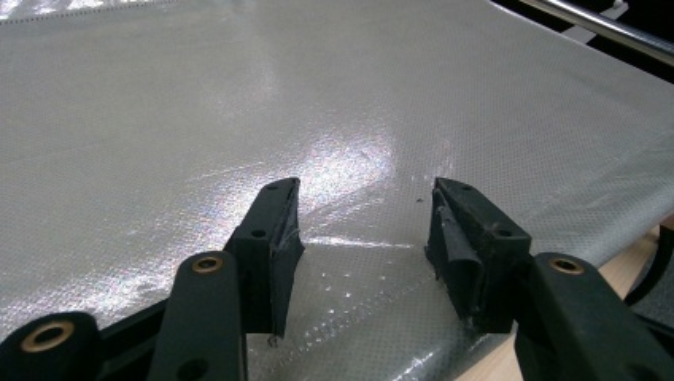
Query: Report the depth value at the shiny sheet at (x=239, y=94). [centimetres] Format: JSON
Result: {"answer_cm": 26.9}
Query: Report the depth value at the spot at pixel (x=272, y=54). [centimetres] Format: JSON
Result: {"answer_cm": 31.2}
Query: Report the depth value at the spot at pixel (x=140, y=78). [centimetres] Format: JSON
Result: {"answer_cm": 28.4}
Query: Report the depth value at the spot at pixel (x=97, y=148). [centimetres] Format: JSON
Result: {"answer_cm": 22.3}
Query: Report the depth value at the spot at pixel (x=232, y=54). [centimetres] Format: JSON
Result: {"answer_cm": 31.3}
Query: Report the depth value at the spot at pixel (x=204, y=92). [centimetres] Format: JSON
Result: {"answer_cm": 26.9}
